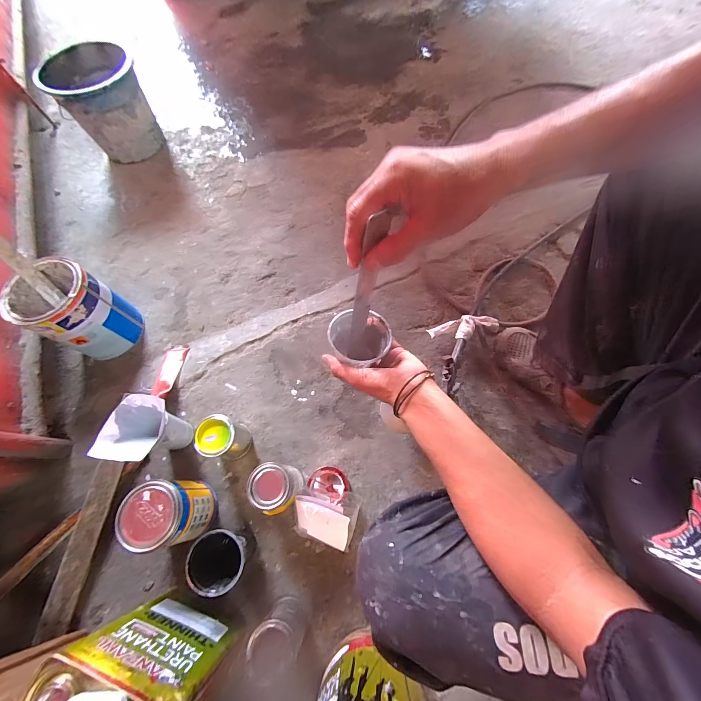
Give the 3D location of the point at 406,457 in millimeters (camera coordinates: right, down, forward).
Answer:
(116, 222, 654)

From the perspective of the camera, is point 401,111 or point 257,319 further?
point 401,111

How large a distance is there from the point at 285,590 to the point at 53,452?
0.55 m

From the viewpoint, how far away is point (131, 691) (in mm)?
341

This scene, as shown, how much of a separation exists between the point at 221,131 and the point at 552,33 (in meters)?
1.37

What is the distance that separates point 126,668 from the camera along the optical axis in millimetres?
367

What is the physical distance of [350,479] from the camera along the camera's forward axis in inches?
25.20

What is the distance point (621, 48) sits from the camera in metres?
1.19

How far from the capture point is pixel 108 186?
1.05 metres

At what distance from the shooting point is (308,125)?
113.7 centimetres

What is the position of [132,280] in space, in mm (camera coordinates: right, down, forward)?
(-622, -198, 898)

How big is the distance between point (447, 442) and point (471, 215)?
226mm

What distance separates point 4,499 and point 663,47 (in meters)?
2.41

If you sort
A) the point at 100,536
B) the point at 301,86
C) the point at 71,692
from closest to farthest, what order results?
1. the point at 71,692
2. the point at 100,536
3. the point at 301,86

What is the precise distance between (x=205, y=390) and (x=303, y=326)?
0.885ft

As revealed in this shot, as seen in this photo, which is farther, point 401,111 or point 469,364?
point 401,111

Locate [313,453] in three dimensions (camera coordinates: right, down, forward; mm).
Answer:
(-78, 217, 663)

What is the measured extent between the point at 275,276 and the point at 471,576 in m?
0.80

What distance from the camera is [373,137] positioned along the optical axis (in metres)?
1.06

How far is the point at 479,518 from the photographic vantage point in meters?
0.29

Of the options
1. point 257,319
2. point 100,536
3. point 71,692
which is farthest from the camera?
point 257,319

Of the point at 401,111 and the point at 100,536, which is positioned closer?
the point at 100,536

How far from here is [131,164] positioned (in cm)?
107.7
